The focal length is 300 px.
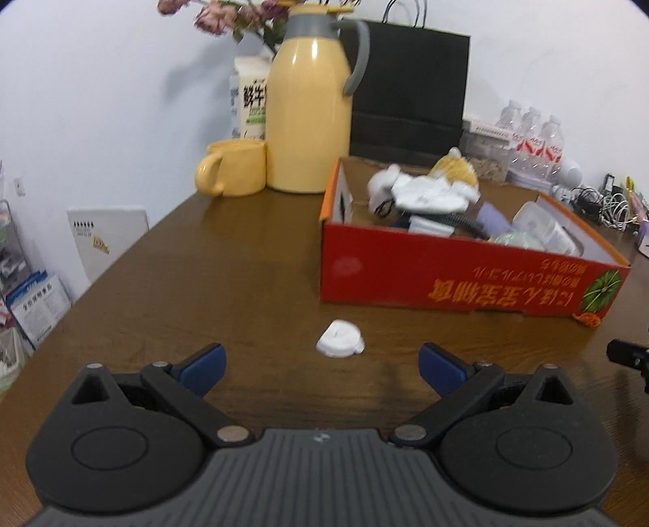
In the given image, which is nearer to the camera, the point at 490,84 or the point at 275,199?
the point at 275,199

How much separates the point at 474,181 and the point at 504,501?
0.35 m

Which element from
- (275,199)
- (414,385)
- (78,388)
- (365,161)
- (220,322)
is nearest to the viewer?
(78,388)

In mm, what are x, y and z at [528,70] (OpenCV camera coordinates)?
(496, -484, 481)

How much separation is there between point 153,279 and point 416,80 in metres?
0.55

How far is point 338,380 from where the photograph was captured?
18.1 centimetres

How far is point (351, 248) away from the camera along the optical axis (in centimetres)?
21.1

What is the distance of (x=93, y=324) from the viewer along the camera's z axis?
0.20 meters

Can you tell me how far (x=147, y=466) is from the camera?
42mm

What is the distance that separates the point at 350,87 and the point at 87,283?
4.120 ft

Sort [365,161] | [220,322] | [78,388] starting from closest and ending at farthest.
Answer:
[78,388]
[220,322]
[365,161]

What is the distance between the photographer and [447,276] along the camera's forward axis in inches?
8.50

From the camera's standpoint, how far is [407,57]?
1.475 feet

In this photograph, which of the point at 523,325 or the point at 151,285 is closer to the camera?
the point at 523,325

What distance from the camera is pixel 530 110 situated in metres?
0.52

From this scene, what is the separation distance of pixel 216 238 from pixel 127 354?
7.08 inches

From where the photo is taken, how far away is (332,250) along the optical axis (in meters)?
0.21

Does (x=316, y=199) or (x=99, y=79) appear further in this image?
(x=99, y=79)

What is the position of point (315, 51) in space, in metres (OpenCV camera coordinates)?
(-0.010, -0.318, 0.355)

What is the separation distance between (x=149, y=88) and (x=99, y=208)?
1.473 feet

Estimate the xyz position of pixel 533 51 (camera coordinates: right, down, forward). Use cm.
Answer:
(51.2, -53.3, 44.8)

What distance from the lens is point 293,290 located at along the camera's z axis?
0.26m

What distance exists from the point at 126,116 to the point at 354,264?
33.10 inches
